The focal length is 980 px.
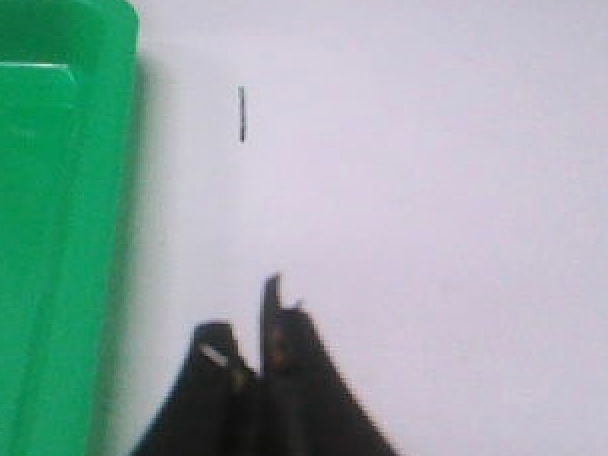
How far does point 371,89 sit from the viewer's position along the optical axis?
0.411 metres

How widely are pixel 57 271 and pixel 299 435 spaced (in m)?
0.206

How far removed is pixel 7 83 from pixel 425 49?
0.183 m

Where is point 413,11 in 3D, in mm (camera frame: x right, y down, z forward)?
(52, -102, 462)

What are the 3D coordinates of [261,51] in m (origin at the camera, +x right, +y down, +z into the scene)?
(-0.019, -0.078, 0.428)

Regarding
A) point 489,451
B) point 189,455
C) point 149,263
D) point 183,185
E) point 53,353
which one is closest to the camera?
point 189,455

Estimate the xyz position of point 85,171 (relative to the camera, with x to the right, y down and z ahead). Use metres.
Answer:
(-0.071, -0.018, 0.314)

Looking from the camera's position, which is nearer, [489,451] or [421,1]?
[489,451]

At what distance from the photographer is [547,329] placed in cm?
31.8

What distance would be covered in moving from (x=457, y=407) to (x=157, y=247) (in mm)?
109

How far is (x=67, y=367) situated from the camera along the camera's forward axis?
25.5 cm

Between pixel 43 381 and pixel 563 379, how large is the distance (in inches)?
5.95

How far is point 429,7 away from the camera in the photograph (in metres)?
0.466

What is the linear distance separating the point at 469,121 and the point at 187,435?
0.326 m

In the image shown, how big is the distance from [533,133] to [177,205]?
0.147 meters

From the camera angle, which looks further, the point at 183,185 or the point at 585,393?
the point at 183,185

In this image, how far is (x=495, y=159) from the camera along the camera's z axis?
382mm

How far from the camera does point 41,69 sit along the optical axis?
0.399 metres

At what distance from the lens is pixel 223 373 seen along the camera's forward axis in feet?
0.325

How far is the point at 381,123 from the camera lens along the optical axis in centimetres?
39.4

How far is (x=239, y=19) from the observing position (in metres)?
0.447

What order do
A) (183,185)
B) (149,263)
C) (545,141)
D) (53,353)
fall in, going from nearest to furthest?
(53,353) → (149,263) → (183,185) → (545,141)

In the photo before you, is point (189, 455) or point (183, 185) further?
point (183, 185)
